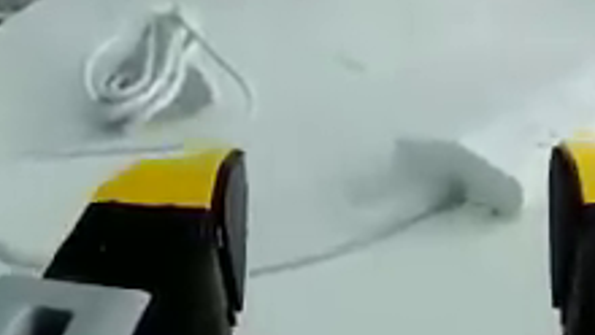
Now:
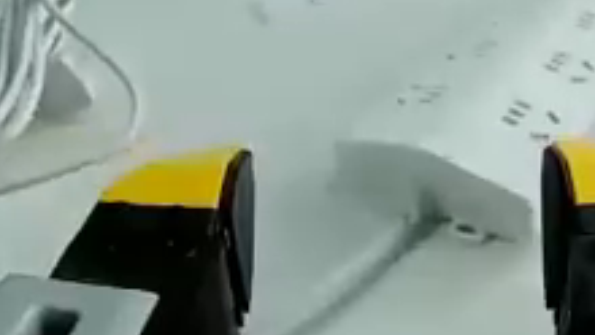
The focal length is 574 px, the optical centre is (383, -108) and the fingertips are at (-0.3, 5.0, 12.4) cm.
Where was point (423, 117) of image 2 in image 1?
[465, 125]
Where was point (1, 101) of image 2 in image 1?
[147, 88]
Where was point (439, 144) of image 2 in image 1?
[472, 139]
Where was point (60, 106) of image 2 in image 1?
[189, 101]
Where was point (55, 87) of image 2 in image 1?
[189, 86]
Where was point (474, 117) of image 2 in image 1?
[502, 129]
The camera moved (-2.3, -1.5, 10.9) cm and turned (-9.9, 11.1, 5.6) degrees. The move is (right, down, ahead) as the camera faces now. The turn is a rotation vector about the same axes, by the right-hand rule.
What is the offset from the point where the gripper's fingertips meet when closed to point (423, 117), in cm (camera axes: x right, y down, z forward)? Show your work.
Same point in image 1: (465, 125)
Lens distortion: too large to triangulate
Estimated depth ≈ 22.2 cm
Right of the camera ≈ 1.6 cm
Down from the camera ≈ 9.2 cm
From the fingertips = (right, down, depth) − fingertips = (1.6, 9.2, 22.2) − (-0.3, 5.0, 12.4) = (1.9, 4.2, 9.8) cm
Would closing now pinch that exact spot? no
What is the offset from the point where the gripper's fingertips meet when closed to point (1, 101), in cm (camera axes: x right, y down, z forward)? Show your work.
Same point in image 1: (147, 88)
Lens distortion: too large to triangulate
Estimated depth ≈ 24.7 cm
Right of the camera ≈ -20.9 cm
Down from the camera ≈ 11.4 cm
From the fingertips = (right, down, depth) − fingertips = (-20.9, 11.4, 24.7) − (-0.3, 5.0, 12.4) = (-20.6, 6.4, 12.3) cm
Would closing now pinch that exact spot? no
